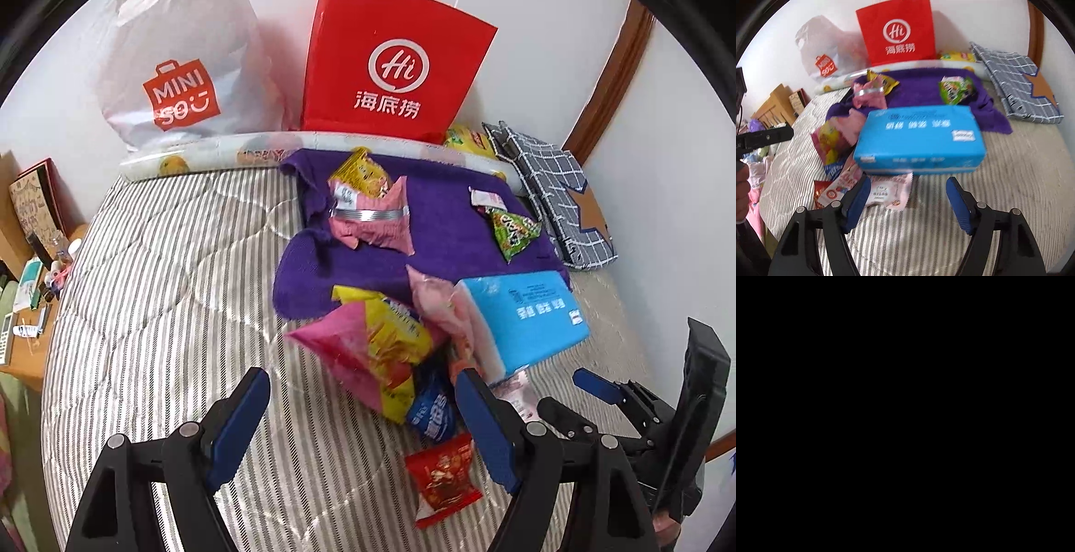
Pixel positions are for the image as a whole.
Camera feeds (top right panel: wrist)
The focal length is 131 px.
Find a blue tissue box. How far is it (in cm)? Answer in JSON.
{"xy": [920, 138], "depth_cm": 14.5}
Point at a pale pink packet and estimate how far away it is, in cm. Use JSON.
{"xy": [887, 194], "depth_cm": 15.0}
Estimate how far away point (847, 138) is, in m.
0.170
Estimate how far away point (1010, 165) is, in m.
0.164
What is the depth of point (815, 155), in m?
0.236
